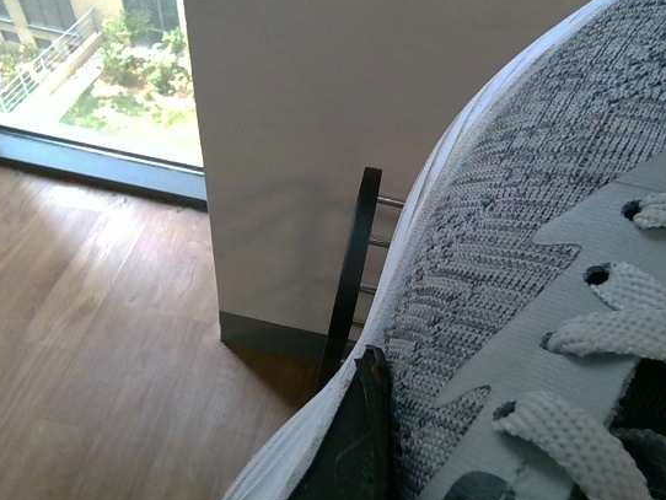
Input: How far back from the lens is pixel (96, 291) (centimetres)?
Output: ~95.6 centimetres.
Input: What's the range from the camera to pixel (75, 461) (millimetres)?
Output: ~746 millimetres.
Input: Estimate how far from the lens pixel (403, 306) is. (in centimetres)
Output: ~9.7 centimetres.
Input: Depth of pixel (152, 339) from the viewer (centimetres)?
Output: ~89.8 centimetres.
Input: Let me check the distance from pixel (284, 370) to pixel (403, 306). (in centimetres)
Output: ~82.1 centimetres.
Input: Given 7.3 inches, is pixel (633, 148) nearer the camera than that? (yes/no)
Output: Yes.
